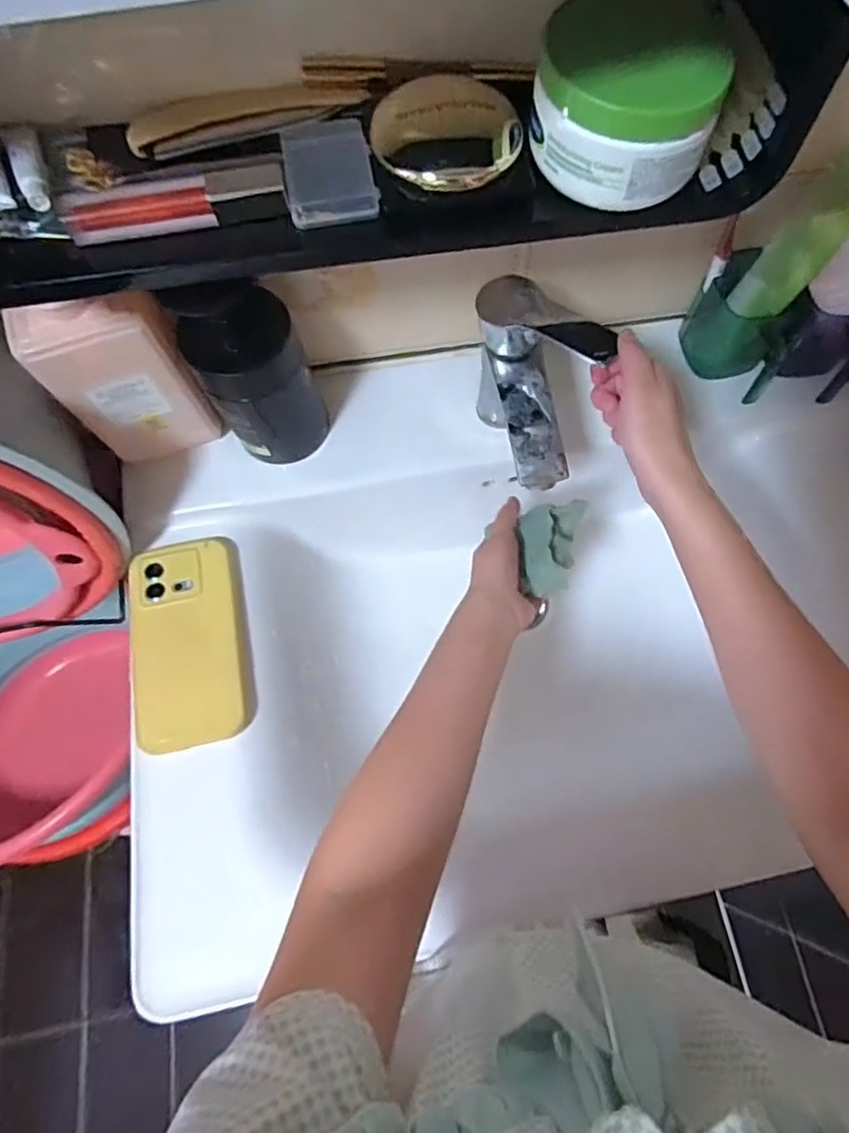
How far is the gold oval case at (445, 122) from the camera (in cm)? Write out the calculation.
Opposite edges: (369, 133), (523, 133)
True size across the line of sight: about 8.1 cm
Size in pixels = 523 - 369 = 154 px
Focal length: about 640 px
Depth = focal length * true size / size in pixels = 640 * 8.1 / 154 = 33.7 cm
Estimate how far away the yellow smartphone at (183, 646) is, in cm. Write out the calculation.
Opposite edges: (172, 545), (196, 748)
True size across the line of sight: about 16.9 cm
Size in pixels = sqrt((196 - 172)^2 + (748 - 545)^2) = 204 px
Depth = focal length * true size / size in pixels = 640 * 16.9 / 204 = 53.0 cm
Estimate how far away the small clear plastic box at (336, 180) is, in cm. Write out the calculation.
Opposite edges: (322, 121), (337, 225)
True size across the line of sight: about 5.6 cm
Size in pixels = sqrt((337 - 322)^2 + (225 - 121)^2) = 105 px
Depth = focal length * true size / size in pixels = 640 * 5.6 / 105 = 34.1 cm
